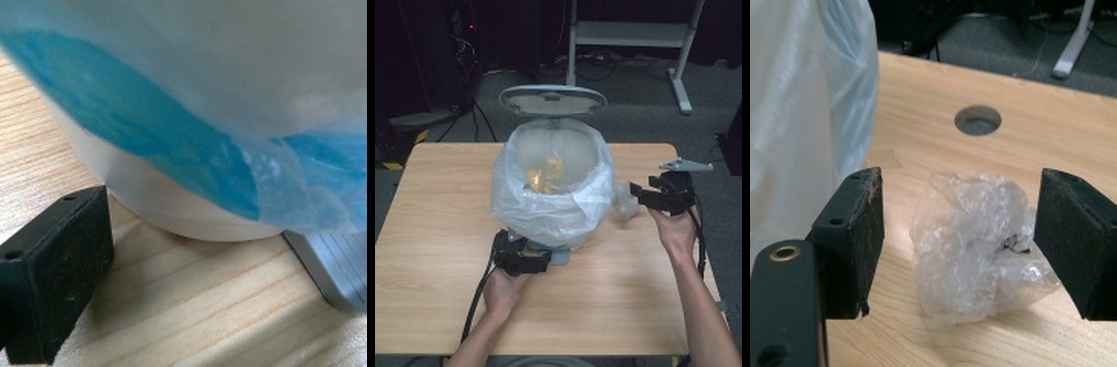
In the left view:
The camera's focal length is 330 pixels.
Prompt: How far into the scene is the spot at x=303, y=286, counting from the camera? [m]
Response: Somewhere near 0.098 m.

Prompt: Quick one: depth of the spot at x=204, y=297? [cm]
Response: Estimated at 9.7 cm.

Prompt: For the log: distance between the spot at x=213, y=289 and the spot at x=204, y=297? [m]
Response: Roughly 0.003 m in a straight line.

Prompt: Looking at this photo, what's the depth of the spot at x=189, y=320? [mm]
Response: Approximately 94 mm.

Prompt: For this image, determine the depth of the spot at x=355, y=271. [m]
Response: I'd estimate 0.093 m.

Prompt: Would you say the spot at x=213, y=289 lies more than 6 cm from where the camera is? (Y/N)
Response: Y.

